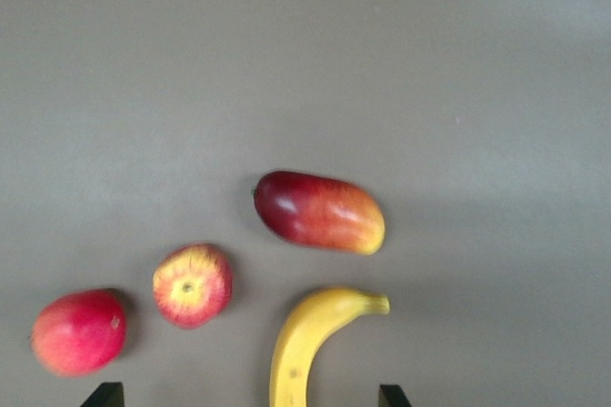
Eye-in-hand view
In real life, the red-yellow mango is about 118 millimeters long.
The true width of the red-yellow mango is 61 millimeters.
In the real scene, the yellow banana at column 303, row 363 and the red-yellow mango at column 319, row 209 are separated by 145 millimeters, point to point.
The 3D distance between the pinkish-red round fruit at column 80, row 331 and the apple at column 190, row 284 comes to 104 millimeters.
The estimated depth of the apple from the camera is 364 millimeters.
